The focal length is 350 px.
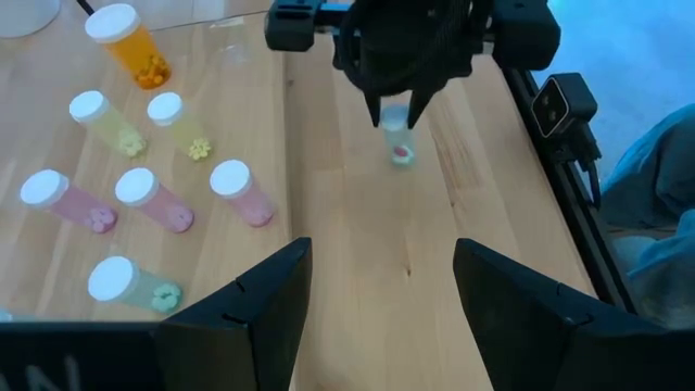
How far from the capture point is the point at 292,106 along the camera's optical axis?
0.39 meters

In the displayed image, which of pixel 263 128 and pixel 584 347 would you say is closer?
pixel 584 347

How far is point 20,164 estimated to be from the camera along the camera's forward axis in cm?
38.9

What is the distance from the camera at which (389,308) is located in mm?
287

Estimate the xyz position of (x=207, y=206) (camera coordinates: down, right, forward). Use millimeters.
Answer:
(7, -119, 293)

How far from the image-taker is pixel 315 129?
377 millimetres

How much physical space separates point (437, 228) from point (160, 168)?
25.5cm

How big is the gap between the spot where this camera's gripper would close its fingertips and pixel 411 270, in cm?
19.9

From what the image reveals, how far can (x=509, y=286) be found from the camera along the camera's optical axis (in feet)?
0.25

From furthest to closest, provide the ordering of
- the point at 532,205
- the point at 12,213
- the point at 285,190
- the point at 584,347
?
the point at 12,213 → the point at 532,205 → the point at 285,190 → the point at 584,347

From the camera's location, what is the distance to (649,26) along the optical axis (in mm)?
1508

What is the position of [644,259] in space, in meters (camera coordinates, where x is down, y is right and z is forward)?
(0.094, 0.459, 0.543)

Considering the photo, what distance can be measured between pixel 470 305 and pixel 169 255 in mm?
252

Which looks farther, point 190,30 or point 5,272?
point 190,30

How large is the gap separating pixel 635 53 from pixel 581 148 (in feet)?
5.25

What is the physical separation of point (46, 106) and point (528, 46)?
1.737 feet

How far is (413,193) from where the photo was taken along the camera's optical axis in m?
0.33

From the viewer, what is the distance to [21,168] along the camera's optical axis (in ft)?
1.27

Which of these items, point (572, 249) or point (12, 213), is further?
point (12, 213)

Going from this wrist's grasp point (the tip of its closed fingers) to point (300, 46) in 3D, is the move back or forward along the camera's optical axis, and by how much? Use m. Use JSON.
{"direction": "forward", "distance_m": 0.123}

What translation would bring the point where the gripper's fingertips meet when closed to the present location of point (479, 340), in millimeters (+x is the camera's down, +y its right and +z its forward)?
(18, 23, -19)

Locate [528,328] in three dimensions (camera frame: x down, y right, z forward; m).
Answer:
(0.026, 0.036, 0.070)

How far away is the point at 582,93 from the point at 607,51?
154.4 cm

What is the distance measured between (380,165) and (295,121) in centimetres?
10.9

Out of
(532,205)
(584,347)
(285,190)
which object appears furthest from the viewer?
(532,205)

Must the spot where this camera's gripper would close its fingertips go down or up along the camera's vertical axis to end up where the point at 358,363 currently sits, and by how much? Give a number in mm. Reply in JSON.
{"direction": "down", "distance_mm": 108}

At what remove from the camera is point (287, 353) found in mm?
82
